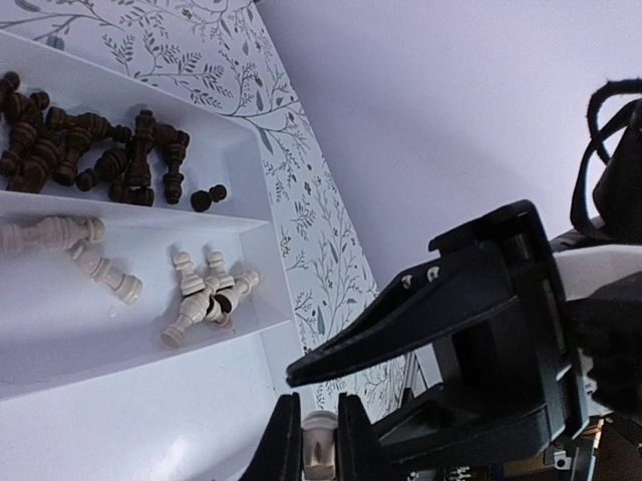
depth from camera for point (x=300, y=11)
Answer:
Maybe 483 mm.
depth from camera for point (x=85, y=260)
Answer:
Maybe 149 mm.
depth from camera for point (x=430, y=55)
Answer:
Maybe 456 mm.
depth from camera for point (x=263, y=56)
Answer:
Maybe 420 mm.
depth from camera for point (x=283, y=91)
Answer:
Maybe 446 mm.
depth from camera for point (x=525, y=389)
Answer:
Maybe 101 mm.
